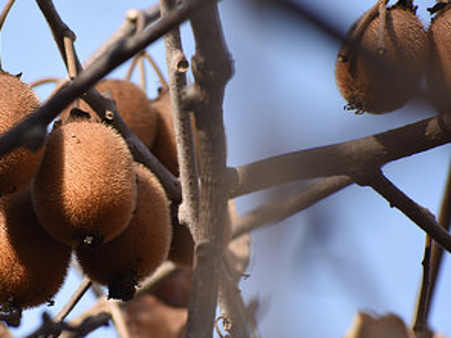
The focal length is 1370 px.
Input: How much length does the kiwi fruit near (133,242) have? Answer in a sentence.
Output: Along its longest axis, the kiwi fruit near (133,242) measures 58mm.
